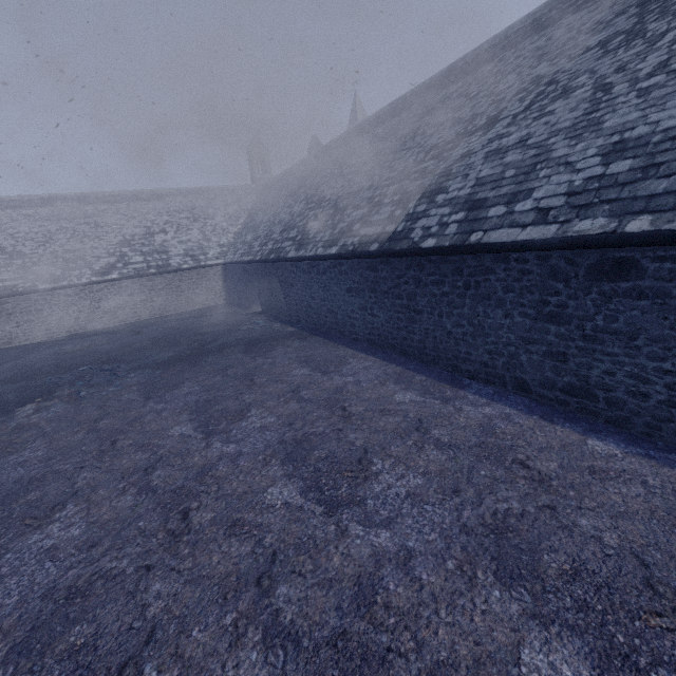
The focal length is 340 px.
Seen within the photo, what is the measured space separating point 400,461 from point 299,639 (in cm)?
262

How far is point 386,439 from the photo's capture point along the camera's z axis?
18.7ft

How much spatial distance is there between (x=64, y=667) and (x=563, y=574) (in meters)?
4.65

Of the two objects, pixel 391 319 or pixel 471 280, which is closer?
pixel 471 280

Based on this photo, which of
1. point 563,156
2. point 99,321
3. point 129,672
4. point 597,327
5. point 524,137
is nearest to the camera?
point 129,672

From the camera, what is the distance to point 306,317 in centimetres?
1426

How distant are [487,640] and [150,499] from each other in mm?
4623

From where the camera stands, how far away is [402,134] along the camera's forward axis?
12.9 meters

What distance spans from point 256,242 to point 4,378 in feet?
41.8

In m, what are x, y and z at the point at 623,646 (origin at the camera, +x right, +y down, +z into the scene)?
(2.23, 2.41, 2.63)

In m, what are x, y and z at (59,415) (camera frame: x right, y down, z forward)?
(-7.08, 1.97, 8.59)

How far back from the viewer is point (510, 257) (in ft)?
19.5

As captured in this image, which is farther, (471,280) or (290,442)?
(471,280)

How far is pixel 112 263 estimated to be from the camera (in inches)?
854

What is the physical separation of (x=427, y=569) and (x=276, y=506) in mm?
2073

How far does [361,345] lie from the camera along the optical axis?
10.8m

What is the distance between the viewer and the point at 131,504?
4992 mm

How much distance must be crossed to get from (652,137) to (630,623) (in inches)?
237

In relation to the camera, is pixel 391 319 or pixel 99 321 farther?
pixel 99 321

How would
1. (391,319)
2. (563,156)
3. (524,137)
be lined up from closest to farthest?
(563,156) → (524,137) → (391,319)

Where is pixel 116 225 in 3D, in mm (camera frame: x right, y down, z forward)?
(-15610, -7935, 23844)

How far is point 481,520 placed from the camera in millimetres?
3918

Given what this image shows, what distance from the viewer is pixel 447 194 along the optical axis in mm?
7906
